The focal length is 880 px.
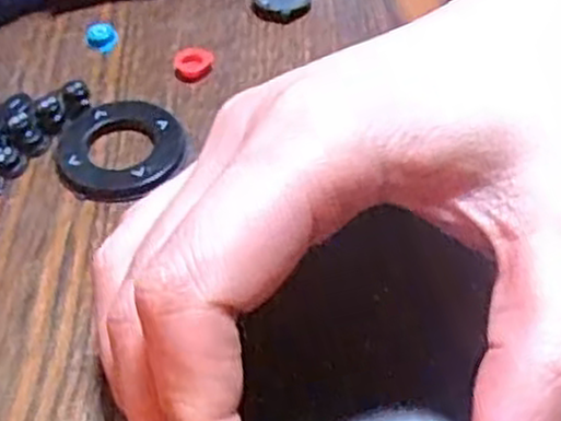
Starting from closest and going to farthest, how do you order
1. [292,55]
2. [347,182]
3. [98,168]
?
1. [347,182]
2. [98,168]
3. [292,55]

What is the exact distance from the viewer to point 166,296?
5.38 inches

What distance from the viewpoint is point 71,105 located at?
23.9 centimetres

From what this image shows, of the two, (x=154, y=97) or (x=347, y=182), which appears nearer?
(x=347, y=182)

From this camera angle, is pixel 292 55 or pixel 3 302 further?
pixel 292 55

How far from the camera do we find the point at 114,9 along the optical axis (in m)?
0.271

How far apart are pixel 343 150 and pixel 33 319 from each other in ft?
0.307

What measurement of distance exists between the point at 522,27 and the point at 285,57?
0.277ft

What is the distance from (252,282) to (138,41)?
0.467 feet

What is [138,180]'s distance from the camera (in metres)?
0.222

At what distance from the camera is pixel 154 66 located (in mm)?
254

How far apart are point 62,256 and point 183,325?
0.083 metres

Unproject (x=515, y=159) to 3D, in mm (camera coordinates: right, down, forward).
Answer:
(42, -9, 158)

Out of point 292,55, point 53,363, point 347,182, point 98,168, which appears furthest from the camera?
point 292,55

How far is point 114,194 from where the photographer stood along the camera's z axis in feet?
0.724

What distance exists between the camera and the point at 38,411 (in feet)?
0.600

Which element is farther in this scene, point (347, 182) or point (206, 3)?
point (206, 3)

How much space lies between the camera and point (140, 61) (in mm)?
256

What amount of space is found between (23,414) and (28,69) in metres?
0.114

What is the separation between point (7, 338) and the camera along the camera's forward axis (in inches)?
7.68

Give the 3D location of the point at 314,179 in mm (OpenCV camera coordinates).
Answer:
(5, -5, 142)

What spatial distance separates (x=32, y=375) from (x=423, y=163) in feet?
0.319

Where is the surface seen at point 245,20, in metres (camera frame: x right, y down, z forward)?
(-0.011, -0.058, 0.266)
